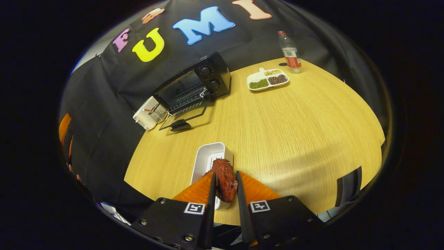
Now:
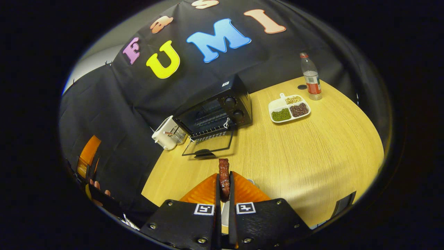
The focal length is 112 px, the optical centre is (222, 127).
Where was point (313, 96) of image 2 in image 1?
[293, 70]
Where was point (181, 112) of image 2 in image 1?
[160, 86]
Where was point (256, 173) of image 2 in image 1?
[231, 138]
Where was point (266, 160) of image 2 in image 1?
[241, 125]
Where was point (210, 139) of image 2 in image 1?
[187, 111]
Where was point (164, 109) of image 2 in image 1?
[147, 90]
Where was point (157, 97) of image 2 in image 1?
[140, 80]
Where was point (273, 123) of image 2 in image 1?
[250, 92]
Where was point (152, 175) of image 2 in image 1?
[133, 157]
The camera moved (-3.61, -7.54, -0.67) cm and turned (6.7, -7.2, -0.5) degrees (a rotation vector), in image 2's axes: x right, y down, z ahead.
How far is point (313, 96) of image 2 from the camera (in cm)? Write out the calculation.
Same point in image 1: (293, 70)
Lens distortion: too large to triangulate
Depth: about 30.3 cm
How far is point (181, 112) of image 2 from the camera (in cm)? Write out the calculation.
Same point in image 1: (160, 86)
Lens distortion: too large to triangulate
Depth: about 43.6 cm
